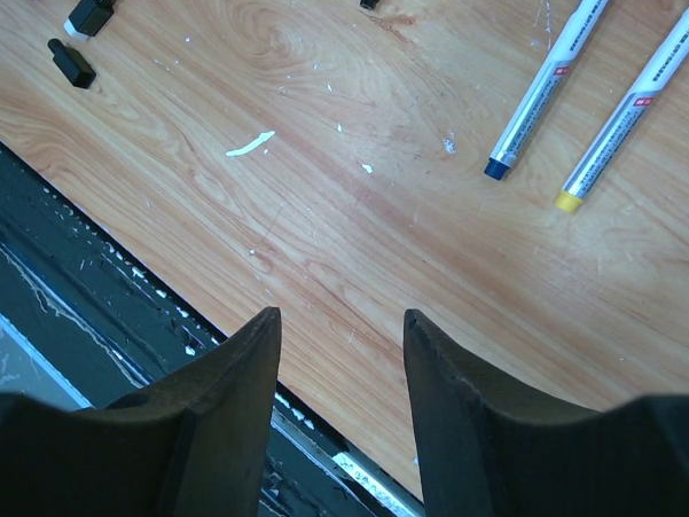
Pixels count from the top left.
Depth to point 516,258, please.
The depth of point 516,258 is 214 millimeters.
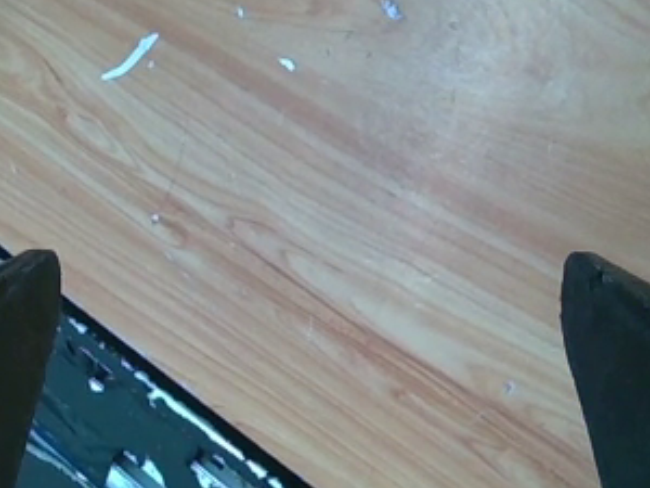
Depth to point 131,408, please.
The depth of point 131,408 is 357 millimeters.
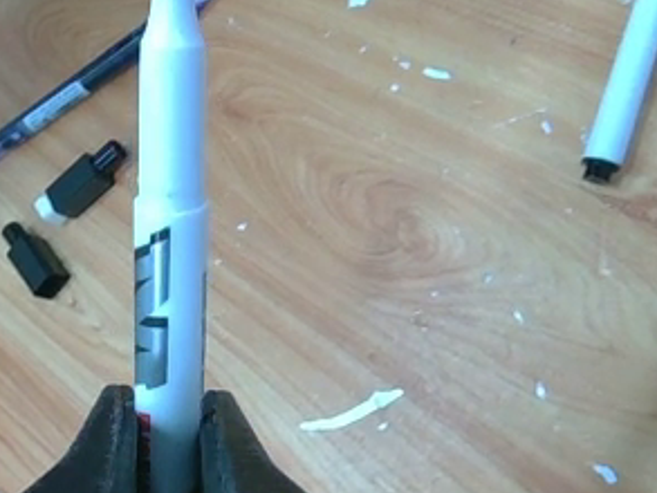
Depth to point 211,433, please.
The depth of point 211,433 is 119 millimeters.
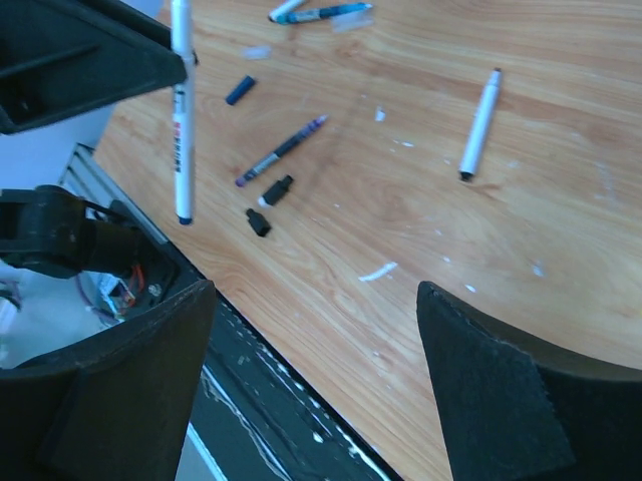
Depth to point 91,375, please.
The depth of point 91,375 is 68 millimeters.
